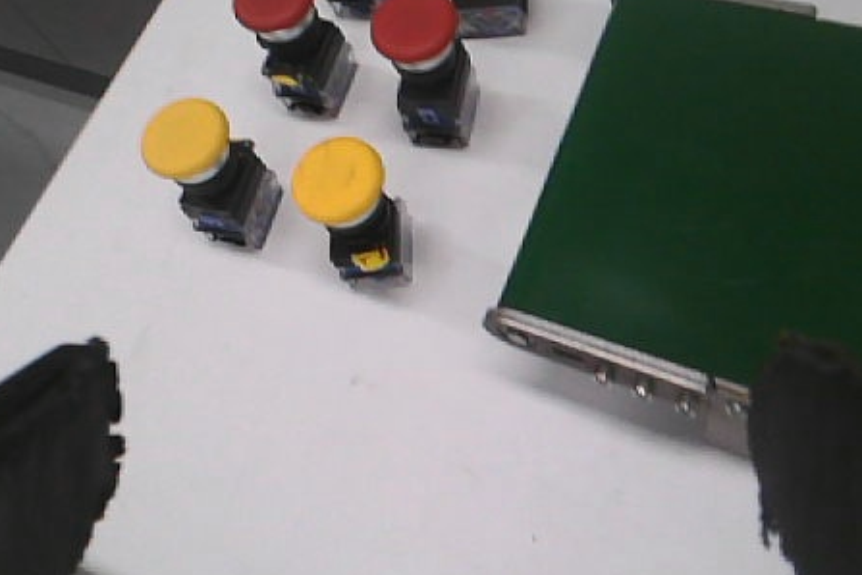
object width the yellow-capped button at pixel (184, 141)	38 millimetres
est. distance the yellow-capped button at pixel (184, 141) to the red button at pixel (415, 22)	109 millimetres
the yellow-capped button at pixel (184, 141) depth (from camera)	394 millimetres
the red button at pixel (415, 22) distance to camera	399 millimetres
